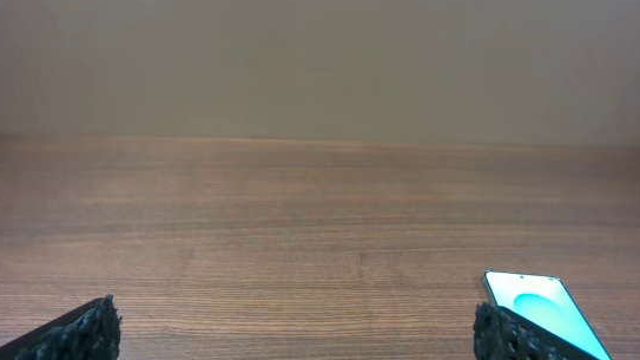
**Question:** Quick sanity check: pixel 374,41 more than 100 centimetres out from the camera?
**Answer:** no

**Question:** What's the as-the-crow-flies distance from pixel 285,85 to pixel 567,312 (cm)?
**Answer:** 45.2 centimetres

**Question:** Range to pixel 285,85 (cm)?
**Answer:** 59.0 centimetres

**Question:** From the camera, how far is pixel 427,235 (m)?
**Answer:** 0.421 metres

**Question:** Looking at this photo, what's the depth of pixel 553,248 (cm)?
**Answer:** 41.3 centimetres

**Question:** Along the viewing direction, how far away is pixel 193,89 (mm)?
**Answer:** 582 millimetres

